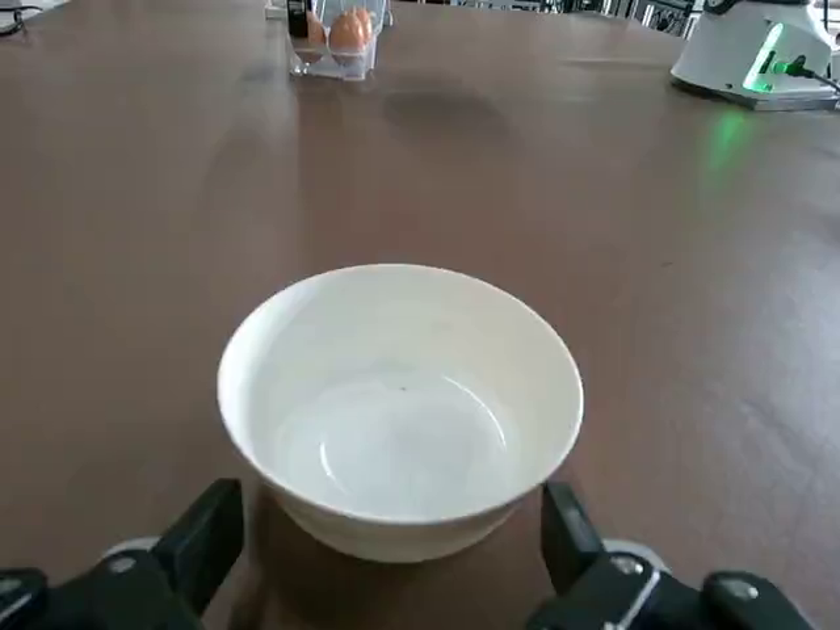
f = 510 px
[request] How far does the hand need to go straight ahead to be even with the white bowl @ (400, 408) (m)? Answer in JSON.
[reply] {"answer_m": 0.058}
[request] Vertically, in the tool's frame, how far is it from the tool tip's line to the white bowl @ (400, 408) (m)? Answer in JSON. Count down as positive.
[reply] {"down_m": -0.007}
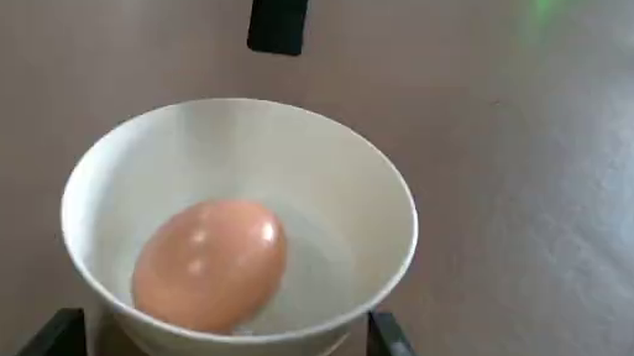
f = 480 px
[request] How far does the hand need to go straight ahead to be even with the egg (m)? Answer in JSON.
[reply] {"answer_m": 0.008}
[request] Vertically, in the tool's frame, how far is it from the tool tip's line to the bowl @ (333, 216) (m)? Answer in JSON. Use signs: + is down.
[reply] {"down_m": -0.021}
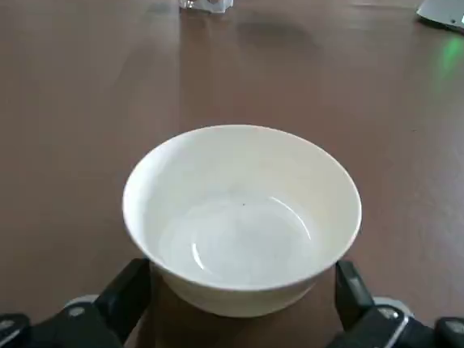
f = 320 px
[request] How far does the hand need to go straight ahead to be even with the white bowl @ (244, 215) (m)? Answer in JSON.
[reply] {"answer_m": 0.050}
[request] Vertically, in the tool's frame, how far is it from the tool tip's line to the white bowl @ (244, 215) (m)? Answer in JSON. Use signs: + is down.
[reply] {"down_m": -0.010}
